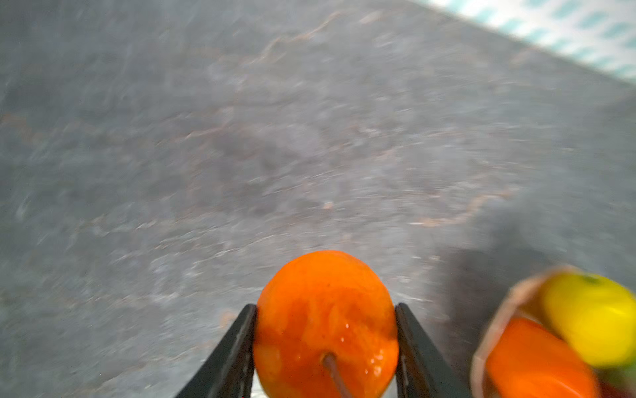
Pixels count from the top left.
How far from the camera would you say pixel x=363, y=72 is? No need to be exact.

31 centimeters

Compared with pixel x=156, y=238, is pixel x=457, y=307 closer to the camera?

no

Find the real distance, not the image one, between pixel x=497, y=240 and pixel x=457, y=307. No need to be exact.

11 centimeters

